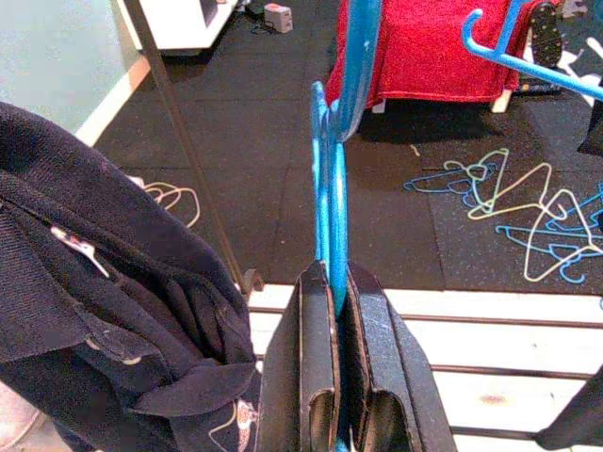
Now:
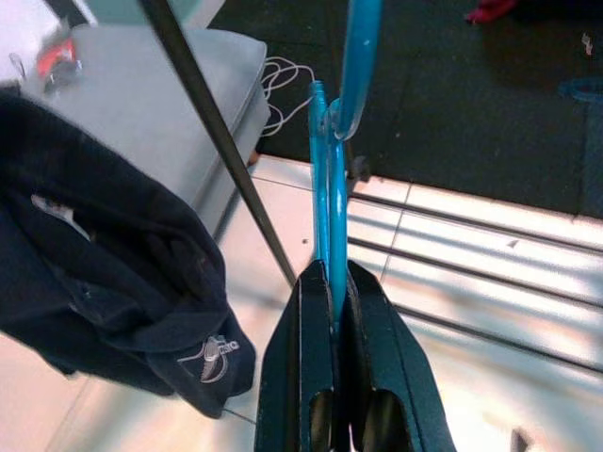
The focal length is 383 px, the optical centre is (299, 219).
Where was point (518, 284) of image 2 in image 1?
hidden
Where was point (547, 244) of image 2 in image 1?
[427, 320]
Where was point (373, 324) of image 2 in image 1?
on the gripper
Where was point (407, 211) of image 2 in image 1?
hidden
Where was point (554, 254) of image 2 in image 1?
[435, 328]
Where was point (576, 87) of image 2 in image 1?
[416, 184]
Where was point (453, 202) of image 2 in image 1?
hidden
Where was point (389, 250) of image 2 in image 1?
hidden
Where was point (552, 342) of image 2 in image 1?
[453, 413]
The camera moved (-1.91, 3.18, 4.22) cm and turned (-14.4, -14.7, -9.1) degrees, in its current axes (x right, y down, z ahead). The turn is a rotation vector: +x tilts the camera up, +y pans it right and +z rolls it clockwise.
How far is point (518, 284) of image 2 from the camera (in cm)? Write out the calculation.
In image 1: hidden, so can't triangulate
Estimated depth ≈ 80.2 cm
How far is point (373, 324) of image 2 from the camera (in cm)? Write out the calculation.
In image 1: it moves with the camera, so can't triangulate
Estimated depth ≈ 7.6 cm
